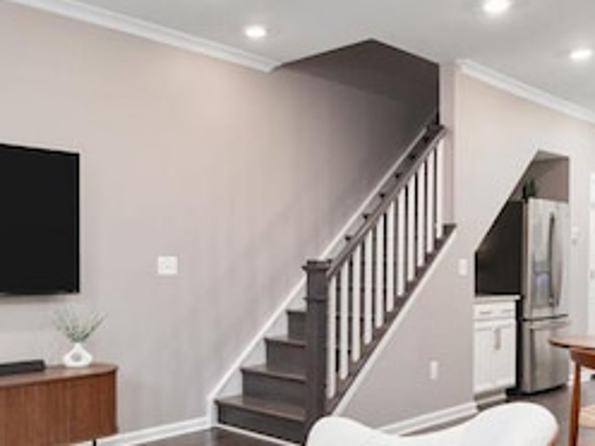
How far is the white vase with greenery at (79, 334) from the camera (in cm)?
418.8
